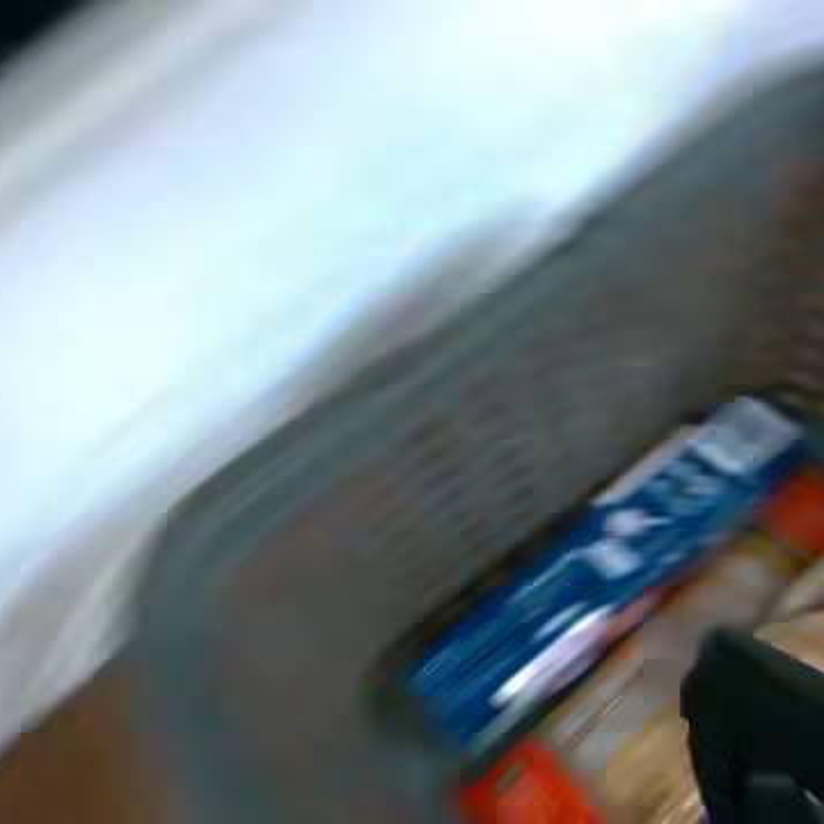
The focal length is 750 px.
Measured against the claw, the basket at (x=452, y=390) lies right.
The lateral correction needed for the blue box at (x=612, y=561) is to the right.
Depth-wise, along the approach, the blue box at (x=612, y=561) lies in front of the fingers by 270 mm.
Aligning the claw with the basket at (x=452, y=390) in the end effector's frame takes 60 mm right and 63 mm down.
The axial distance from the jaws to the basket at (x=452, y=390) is 228 mm.
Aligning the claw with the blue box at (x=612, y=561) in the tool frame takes 167 mm right and 188 mm down.
